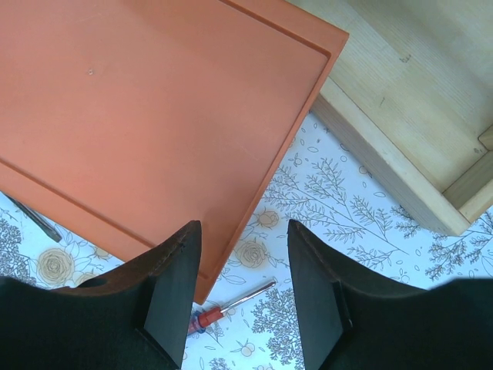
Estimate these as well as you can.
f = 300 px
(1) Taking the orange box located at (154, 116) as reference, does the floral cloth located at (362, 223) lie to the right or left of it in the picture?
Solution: right
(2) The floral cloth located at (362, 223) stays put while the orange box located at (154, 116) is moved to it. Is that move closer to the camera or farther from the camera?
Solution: farther
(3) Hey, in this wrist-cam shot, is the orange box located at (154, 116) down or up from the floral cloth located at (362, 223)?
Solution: up
